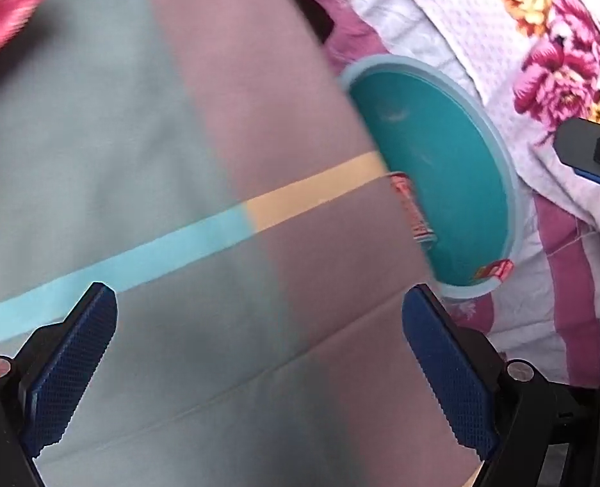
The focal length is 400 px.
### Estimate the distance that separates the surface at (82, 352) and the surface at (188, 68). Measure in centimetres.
15.1 centimetres.

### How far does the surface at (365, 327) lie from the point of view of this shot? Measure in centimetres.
19.0 centimetres.

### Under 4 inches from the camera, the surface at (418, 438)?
Nope.

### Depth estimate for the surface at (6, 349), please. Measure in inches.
4.7 inches.

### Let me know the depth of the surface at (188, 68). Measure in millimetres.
180 millimetres.

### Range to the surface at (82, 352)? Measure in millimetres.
84 millimetres.

